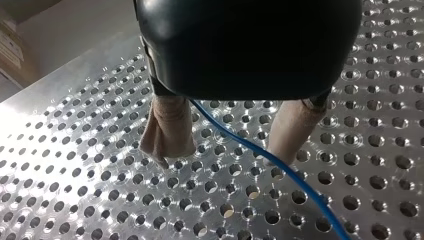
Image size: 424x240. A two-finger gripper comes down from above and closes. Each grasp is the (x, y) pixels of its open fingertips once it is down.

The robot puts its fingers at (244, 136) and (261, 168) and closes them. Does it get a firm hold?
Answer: No

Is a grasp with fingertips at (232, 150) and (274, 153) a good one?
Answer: No

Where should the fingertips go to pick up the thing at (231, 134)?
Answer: [[232, 162], [266, 137]]

